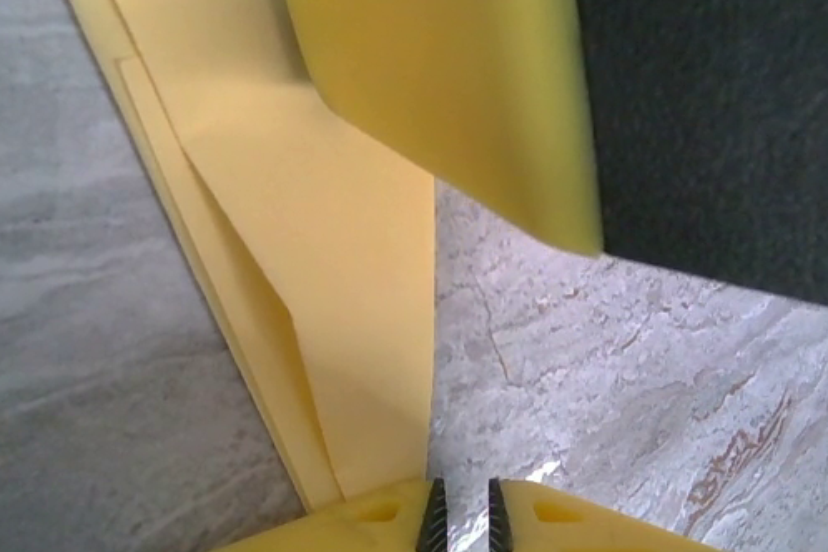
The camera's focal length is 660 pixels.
What distance is the paper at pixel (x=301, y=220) from the robot's fingertips (inches)? Answer in a sentence. The distance from the fingertips to the paper is 1.9 inches.
